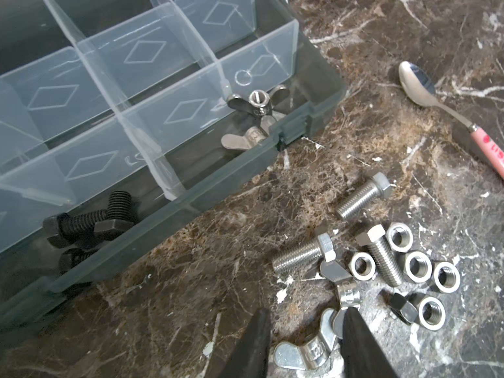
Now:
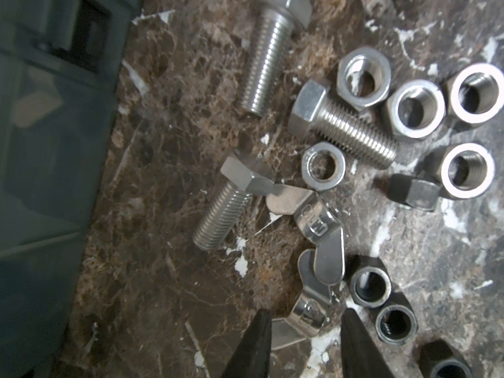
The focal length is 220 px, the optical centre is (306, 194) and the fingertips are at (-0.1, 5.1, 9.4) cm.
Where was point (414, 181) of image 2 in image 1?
[407, 302]
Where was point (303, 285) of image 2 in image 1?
[320, 330]
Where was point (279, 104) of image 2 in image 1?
[351, 219]
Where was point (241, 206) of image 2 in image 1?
[308, 259]
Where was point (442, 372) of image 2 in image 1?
out of view
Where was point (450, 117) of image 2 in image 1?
[430, 280]
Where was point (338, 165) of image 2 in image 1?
[369, 270]
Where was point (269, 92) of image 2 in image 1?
[354, 213]
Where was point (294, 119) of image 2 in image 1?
[364, 236]
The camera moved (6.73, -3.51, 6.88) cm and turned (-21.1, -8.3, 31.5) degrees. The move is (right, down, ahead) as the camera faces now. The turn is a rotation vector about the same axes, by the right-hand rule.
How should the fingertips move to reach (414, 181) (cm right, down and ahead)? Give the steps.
Match in image 1: (407, 302)
Lens distortion: small
With the camera's turn undone = (407, 302) rotated by (21.1, 8.3, -31.5) degrees = (462, 145)
Disparity in x = 462 - 414 = 48 px
Pixels from centre = 462 - 306 = 156 px
Depth = (focal length * move right - pixels from centre * move ahead) / disparity = (220 * 6.73 - 156 * 6.88) / 48 = (1480.6 - 1073.28) / 48 = 407.32 / 48 = 8.5 cm
Right of the camera = (x - centre x) * depth / focal length = (414 - 306) * 8.5 / 220 = 4.2 cm
Down from the camera = (y - centre y) * depth / focal length = (181 - 194) * 8.5 / 220 = -0.5 cm
From the fingertips = (right, down, depth) - fingertips = (4.2, -0.5, 8.5) - (-0.1, 5.1, 9.4) = (4.3, -5.6, -0.9) cm
If I closed now, would that point be between the fingertips? no
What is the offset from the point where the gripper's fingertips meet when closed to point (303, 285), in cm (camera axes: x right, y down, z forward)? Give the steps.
Match in image 1: (320, 330)
Lens distortion: small
With the camera's turn undone = (320, 330) rotated by (21.1, 8.3, -31.5) degrees = (390, 210)
Disparity in x = 390 - 303 = 87 px
Pixels from centre = 390 - 306 = 84 px
Depth = (focal length * move right - pixels from centre * move ahead) / disparity = (220 * 6.73 - 84 * 6.88) / 87 = (1480.6 - 577.92) / 87 = 902.68 / 87 = 10.4 cm
Right of the camera ≈ -0.2 cm
Down from the camera ≈ 4.0 cm
From the fingertips = (right, down, depth) - fingertips = (-0.2, 4.0, 10.4) - (-0.1, 5.1, 9.4) = (-0.1, -1.1, 1.0) cm
If I closed now, would that point be between the fingertips? maybe
